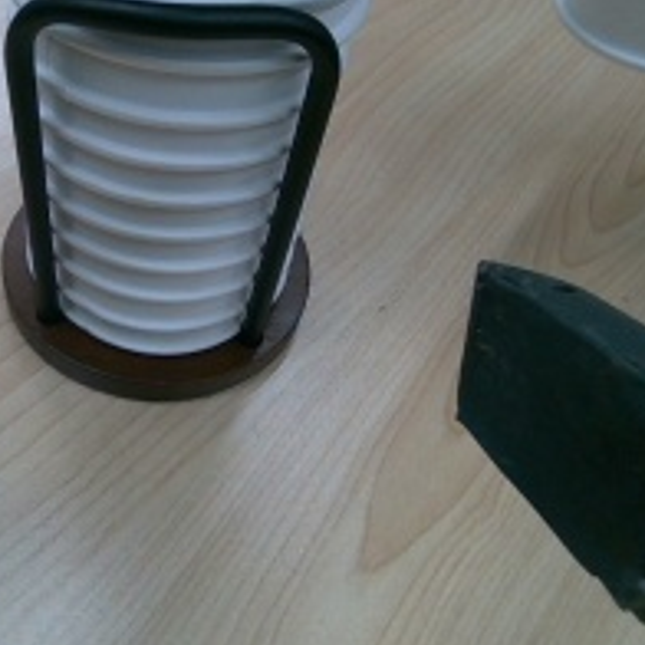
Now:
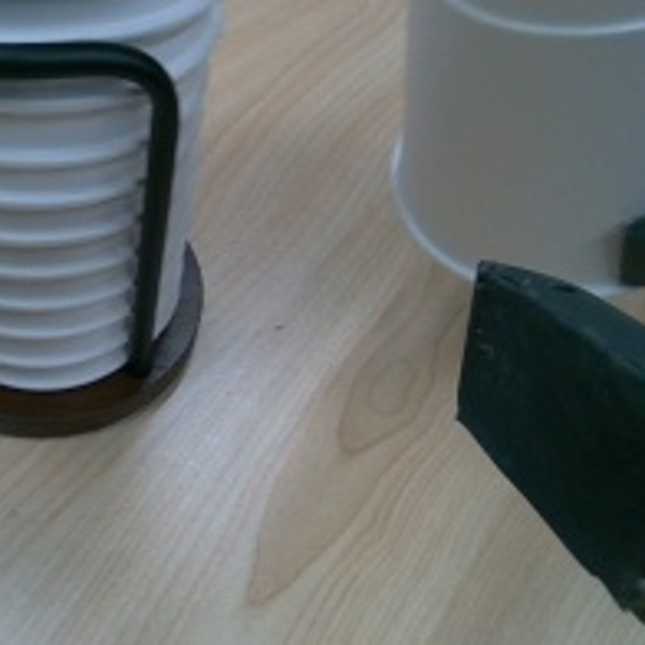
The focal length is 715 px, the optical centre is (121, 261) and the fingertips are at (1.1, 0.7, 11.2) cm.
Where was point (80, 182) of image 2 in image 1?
[229, 146]
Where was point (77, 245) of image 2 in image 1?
[214, 208]
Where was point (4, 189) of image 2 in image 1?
[156, 149]
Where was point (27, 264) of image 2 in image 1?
[164, 226]
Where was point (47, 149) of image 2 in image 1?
[203, 111]
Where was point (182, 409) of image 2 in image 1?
[290, 381]
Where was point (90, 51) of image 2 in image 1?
[263, 13]
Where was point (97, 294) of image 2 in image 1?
[224, 260]
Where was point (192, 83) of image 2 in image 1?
[339, 55]
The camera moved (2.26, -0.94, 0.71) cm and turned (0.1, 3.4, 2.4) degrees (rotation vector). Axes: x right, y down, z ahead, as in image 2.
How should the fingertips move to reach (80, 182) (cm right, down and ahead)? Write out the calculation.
In image 1: (229, 146)
Lens distortion: small
Without the rotation = (229, 146) rotated by (-0.1, -3.4, -2.4) degrees = (181, 145)
Shift in x = 181 - 80 = 101 px
Pixels from centre = 181 - 121 = 60 px
Depth = (focal length * move right - pixels from centre * move ahead) / shift = (715 * 2.26 - 60 * 0.71) / 101 = (1615.9 - 42.6) / 101 = 1573.3 / 101 = 15.6 cm
Right of the camera = (x - centre x) * depth / focal length = (80 - 121) * 15.6 / 715 = -0.9 cm
Down from the camera = (y - centre y) * depth / focal length = (182 - 261) * 15.6 / 715 = -1.7 cm
From the fingertips = (right, down, depth) - fingertips = (-0.9, -1.7, 15.6) - (1.1, 0.7, 11.2) = (-2.0, -2.4, 4.4) cm
Is that point where the fingertips would close? no
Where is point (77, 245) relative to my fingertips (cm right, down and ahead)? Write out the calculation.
In image 1: (214, 208)
Lens distortion: small
Without the rotation = (214, 208) rotated by (-0.1, -3.4, -2.4) degrees = (169, 207)
Shift in x = 169 - 77 = 92 px
Pixels from centre = 169 - 121 = 48 px
Depth = (focal length * move right - pixels from centre * move ahead) / shift = (715 * 2.26 - 48 * 0.71) / 92 = (1615.9 - 34.08) / 92 = 1581.82 / 92 = 17.2 cm
Right of the camera = (x - centre x) * depth / focal length = (77 - 121) * 17.2 / 715 = -1.1 cm
Down from the camera = (y - centre y) * depth / focal length = (245 - 261) * 17.2 / 715 = -0.4 cm
From the fingertips = (right, down, depth) - fingertips = (-1.1, -0.4, 17.2) - (1.1, 0.7, 11.2) = (-2.2, -1.1, 6.0) cm
Is that point where the fingertips would close? no
